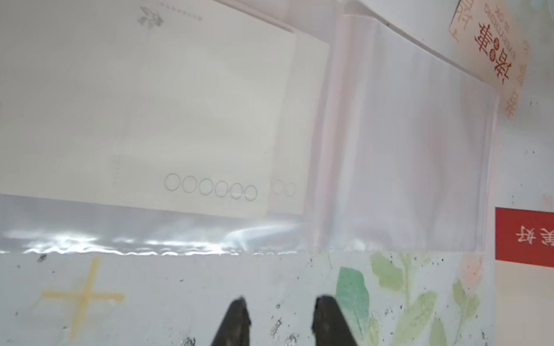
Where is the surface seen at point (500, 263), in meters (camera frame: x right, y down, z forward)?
(0.139, 0.051, 0.252)

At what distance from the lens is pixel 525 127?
1.395 ft

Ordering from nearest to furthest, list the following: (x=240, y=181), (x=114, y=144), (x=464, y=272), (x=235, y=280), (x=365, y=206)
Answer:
(x=114, y=144)
(x=240, y=181)
(x=235, y=280)
(x=365, y=206)
(x=464, y=272)

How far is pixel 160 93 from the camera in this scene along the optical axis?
0.577 ft

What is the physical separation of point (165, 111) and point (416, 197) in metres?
0.20

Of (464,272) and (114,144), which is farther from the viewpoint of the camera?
(464,272)

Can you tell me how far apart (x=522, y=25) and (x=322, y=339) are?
45.4 centimetres

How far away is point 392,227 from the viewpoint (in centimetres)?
27.8

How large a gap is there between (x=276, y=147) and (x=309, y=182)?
0.03 metres

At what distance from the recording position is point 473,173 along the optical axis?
35.0 cm

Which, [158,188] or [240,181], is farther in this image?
[240,181]

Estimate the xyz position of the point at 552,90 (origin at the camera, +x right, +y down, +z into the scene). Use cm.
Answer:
(34.2, -9.7, 46.6)

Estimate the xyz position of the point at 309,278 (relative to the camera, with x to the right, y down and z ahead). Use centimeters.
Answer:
(2.1, 6.0, 26.0)

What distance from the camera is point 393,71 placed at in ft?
0.85

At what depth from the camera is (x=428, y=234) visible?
0.31 m

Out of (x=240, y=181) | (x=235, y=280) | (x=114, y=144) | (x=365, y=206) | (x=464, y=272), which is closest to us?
(x=114, y=144)

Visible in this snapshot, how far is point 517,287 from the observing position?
0.821 feet

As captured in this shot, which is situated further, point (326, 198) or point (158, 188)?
point (326, 198)

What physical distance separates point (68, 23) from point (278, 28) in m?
0.10

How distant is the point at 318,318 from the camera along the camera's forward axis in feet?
0.30

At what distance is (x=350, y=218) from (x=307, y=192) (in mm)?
39

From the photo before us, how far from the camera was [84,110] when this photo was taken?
0.528 ft
